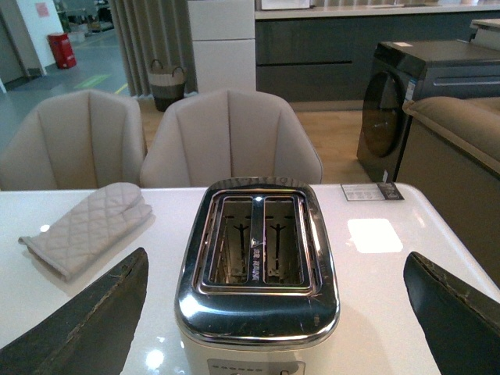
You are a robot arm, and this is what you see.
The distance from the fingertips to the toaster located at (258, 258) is 22.8 centimeters.
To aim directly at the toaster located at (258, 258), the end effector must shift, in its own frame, down.
